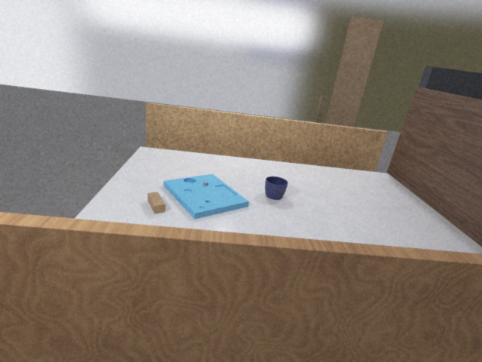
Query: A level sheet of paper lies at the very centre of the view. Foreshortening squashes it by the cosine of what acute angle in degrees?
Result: 66 deg
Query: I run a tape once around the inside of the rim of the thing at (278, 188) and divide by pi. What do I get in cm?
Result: 6 centimeters
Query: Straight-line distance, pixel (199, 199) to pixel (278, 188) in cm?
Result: 23 centimeters
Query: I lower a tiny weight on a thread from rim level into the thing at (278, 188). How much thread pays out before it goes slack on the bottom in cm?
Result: 5 centimeters
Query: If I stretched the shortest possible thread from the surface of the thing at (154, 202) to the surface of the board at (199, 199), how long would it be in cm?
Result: 5 centimeters
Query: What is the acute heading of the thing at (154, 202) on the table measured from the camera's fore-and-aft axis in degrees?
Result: 32 deg
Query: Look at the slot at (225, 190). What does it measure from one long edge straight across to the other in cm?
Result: 3 centimeters
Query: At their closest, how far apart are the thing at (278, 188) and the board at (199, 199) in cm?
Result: 9 centimeters
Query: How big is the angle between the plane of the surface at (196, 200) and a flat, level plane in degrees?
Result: 0 deg
